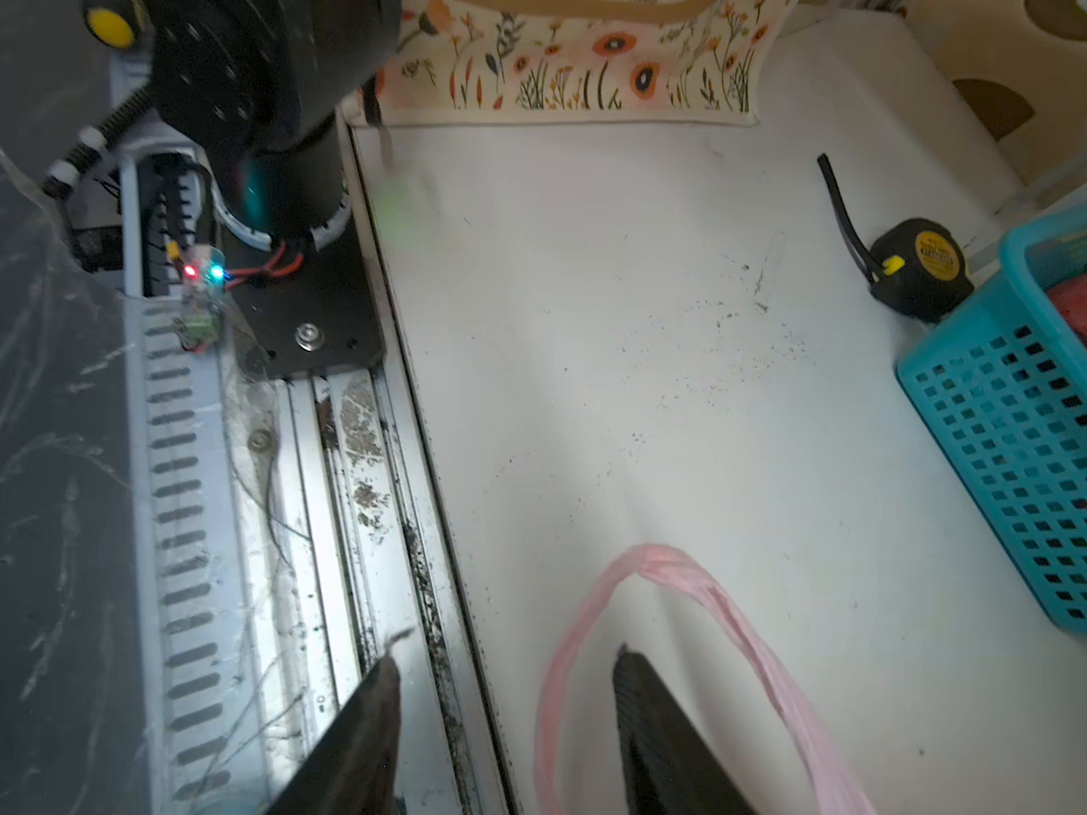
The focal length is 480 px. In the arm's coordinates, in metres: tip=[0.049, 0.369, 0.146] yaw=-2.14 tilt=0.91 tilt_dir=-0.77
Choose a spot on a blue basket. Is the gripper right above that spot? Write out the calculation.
Blue basket: pixel (1056, 457)
Where the gripper would land: (427, 656)
Gap right in the picture: about 0.350 m
Gap up in the picture: about 0.096 m
Picture right, in the arm's axes = (cos(yaw), sin(yaw)) = (cos(-2.14), sin(-2.14)) = (-0.539, -0.842)
Picture up, in the arm's axes = (-sin(yaw), cos(yaw)) = (0.842, -0.539)
Move = gap right * picture right + gap up * picture up = 0.350 * (-0.539, -0.842) + 0.096 * (0.842, -0.539) = (-0.108, -0.346) m
New position = tip + move = (0.049, 0.369) + (-0.108, -0.346) = (-0.059, 0.023) m
Length of the move = sqrt((-0.108)^2 + (-0.346)^2) = 0.362 m
Lined up (within 0.02 m)? 0.362 >= 0.02, so no
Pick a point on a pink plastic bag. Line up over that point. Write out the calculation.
Pink plastic bag: pixel (665, 563)
Where the gripper would land: (427, 656)
Gap right in the picture: about 0.127 m
Gap up in the picture: about 0.042 m
Picture right, in the arm's axes = (cos(yaw), sin(yaw)) = (cos(-2.14), sin(-2.14)) = (-0.539, -0.842)
Picture up, in the arm's axes = (-sin(yaw), cos(yaw)) = (0.842, -0.539)
Move = gap right * picture right + gap up * picture up = 0.127 * (-0.539, -0.842) + 0.042 * (0.842, -0.539) = (-0.033, -0.130) m
New position = tip + move = (0.049, 0.369) + (-0.033, -0.130) = (0.016, 0.239) m
Length of the move = sqrt((-0.033)^2 + (-0.130)^2) = 0.134 m
Already lined up (within 0.02 m)? 0.134 >= 0.02, so no
